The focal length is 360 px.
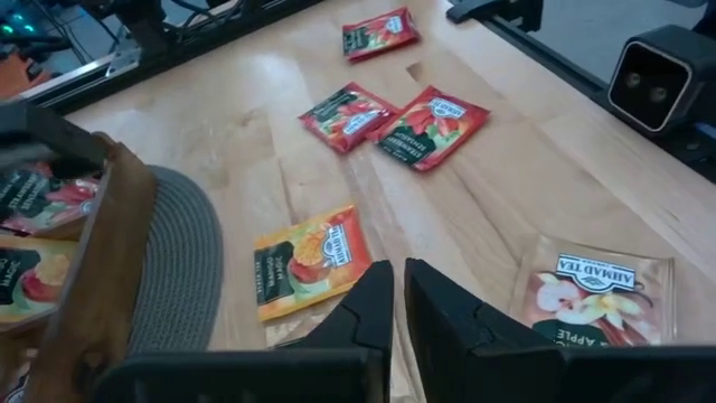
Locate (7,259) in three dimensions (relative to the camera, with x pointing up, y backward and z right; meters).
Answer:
(-0.035, -0.233, -0.230)

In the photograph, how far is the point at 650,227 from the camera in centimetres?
18.4

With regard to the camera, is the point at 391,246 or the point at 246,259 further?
the point at 246,259

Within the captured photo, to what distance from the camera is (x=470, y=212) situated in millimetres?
222

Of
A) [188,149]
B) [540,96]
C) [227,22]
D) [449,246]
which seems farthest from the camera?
[227,22]

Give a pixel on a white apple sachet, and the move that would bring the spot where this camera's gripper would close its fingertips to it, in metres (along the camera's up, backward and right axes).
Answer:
(589, 288), offset (-0.020, -0.060, 0.097)

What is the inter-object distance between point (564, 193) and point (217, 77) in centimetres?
41.0

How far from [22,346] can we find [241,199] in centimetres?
15.5

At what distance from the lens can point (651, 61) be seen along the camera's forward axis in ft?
0.647

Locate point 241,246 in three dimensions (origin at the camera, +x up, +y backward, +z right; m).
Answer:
(-0.030, -0.258, -0.086)

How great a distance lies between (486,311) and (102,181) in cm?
30.0

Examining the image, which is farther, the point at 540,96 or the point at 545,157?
the point at 540,96

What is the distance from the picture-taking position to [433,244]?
21.5 centimetres

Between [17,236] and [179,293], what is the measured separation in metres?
0.130

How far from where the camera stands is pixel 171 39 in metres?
0.513

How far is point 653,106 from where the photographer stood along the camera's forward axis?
20.4cm

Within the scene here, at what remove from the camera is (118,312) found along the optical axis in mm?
231

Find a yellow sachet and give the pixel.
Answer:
(309, 261)

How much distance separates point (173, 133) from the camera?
0.389 m
